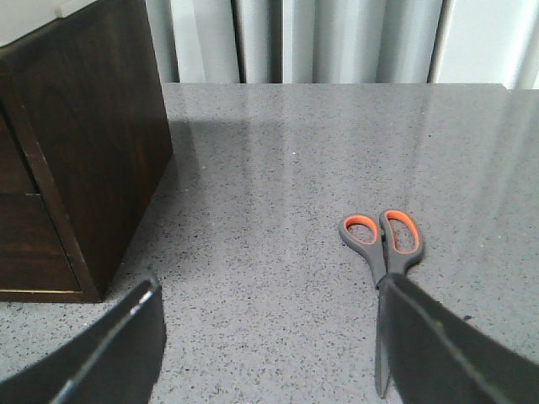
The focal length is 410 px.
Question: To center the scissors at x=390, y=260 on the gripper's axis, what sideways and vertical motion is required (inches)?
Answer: Right 4.2 inches, down 4.5 inches

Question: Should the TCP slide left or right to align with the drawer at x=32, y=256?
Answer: Left

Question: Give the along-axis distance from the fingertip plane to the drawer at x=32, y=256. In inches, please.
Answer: Approximately 7.1 inches

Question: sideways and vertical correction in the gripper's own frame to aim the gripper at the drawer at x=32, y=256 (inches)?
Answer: Left 7.0 inches, down 3.3 inches

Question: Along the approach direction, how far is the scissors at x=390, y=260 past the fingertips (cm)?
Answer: Approximately 22.1 centimeters

